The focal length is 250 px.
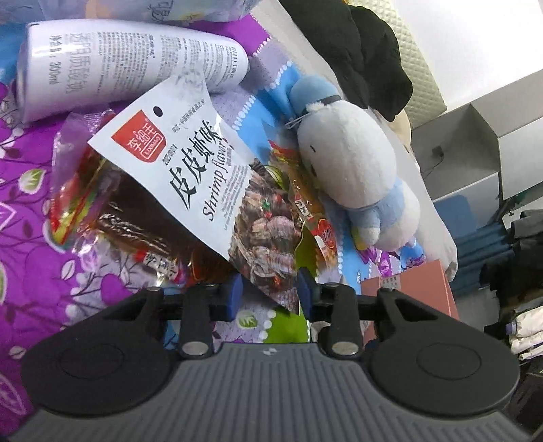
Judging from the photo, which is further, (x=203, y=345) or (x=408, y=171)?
(x=408, y=171)

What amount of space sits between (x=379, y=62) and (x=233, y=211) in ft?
2.307

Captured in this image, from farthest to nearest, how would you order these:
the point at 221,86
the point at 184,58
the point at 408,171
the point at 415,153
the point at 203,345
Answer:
1. the point at 415,153
2. the point at 408,171
3. the point at 221,86
4. the point at 184,58
5. the point at 203,345

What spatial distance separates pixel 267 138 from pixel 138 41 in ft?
0.568

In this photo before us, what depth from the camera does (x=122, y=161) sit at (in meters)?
0.104

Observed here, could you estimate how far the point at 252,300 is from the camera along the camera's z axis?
183mm

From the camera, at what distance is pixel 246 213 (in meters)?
0.179

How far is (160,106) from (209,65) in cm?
6.6

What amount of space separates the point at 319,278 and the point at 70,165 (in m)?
0.231

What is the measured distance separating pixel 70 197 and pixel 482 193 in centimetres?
238.3

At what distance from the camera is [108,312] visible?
0.071m

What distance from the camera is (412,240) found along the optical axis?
1.588ft

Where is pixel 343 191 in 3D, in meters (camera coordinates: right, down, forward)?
(0.081, -0.025, 0.276)

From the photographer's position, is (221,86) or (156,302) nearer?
(156,302)

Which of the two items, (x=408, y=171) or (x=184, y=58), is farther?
(x=408, y=171)

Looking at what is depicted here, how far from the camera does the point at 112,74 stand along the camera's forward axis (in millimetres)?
106

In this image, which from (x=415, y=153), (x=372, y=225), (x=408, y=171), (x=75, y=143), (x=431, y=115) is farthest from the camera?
(x=415, y=153)

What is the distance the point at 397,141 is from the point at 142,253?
0.887 meters

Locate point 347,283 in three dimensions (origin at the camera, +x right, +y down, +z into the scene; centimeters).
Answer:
(9.0, 8.2, 28.6)

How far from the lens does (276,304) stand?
0.197m

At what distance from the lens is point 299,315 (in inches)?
8.22

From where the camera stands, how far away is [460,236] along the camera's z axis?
1489 millimetres

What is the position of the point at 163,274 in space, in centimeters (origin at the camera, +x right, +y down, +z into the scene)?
(-6.2, 3.5, 13.5)
